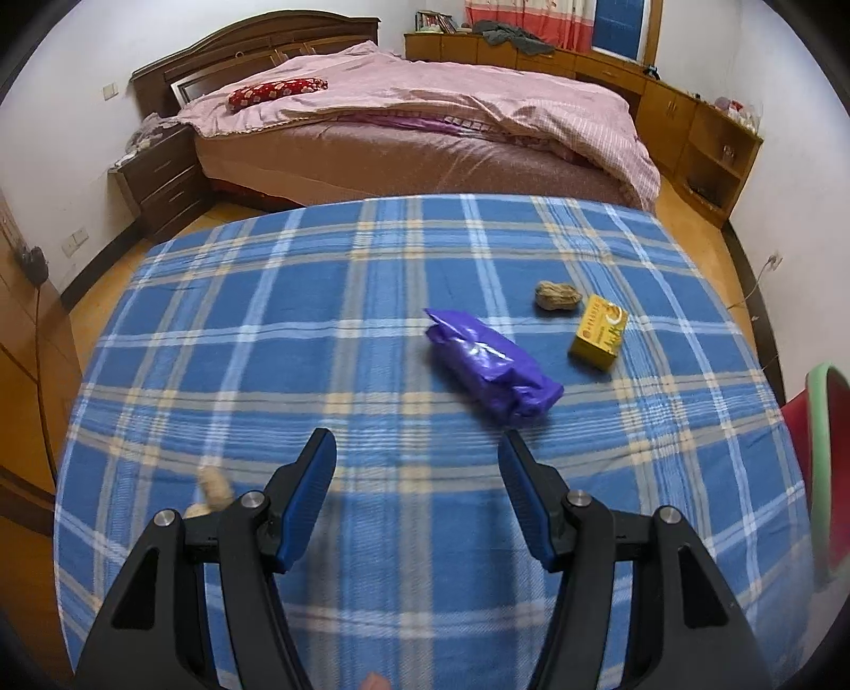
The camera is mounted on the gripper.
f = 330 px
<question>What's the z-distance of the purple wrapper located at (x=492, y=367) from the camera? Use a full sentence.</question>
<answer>The estimated depth of the purple wrapper located at (x=492, y=367) from the camera is 0.144 m.</answer>
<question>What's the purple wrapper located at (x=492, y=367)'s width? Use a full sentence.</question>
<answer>A grasp on the purple wrapper located at (x=492, y=367) requires a jaw opening of about 0.031 m.</answer>
